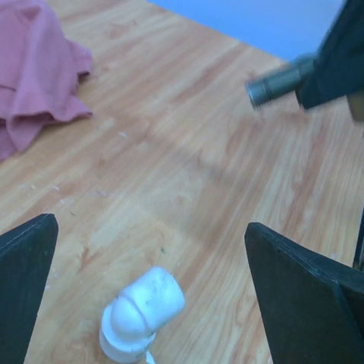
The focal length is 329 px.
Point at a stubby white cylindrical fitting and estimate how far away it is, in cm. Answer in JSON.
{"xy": [142, 311], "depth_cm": 19.0}
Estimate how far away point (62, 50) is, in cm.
37.0
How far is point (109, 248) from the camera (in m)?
0.275
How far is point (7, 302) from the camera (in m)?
0.102
